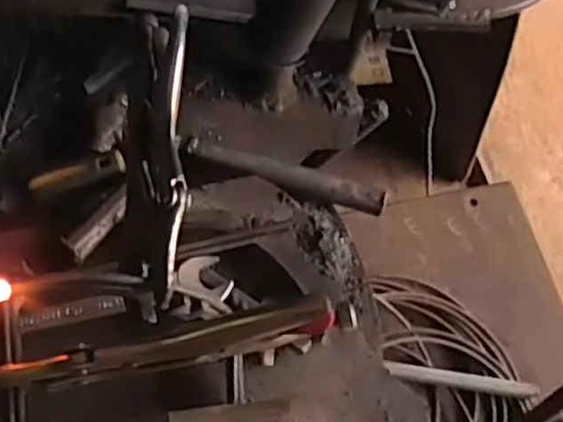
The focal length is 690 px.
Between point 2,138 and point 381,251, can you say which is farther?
point 381,251

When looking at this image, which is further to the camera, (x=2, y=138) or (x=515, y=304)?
(x=515, y=304)

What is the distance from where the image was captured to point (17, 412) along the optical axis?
0.322m

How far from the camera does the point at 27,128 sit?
54.4 cm

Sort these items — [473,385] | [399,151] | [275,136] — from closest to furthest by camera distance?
[275,136]
[473,385]
[399,151]

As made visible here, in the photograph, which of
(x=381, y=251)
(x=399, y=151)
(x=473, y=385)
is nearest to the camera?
(x=473, y=385)

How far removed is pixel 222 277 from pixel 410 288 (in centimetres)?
42.1

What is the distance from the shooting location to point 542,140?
1516 millimetres

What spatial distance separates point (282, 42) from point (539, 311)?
18.93 inches

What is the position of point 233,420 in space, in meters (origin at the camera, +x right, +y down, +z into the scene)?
(-0.028, 0.122, 0.400)

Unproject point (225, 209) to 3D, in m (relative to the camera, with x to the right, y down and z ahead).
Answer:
(-0.042, -0.001, 0.509)

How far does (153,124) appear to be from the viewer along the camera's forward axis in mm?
429

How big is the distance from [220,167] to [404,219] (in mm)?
395

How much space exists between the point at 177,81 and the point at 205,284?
13.8 centimetres

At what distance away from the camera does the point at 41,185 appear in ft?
1.623

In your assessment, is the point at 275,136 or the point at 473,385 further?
the point at 473,385

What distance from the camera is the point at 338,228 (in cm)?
53.1

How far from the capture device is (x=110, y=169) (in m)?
0.508

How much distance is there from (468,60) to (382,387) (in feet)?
3.223

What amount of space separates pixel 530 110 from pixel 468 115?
26.6 centimetres

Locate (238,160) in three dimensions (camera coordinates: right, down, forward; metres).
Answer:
(-0.034, -0.039, 0.533)

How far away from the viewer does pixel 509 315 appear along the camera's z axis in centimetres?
82.6

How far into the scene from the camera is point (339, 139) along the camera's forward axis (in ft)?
2.066
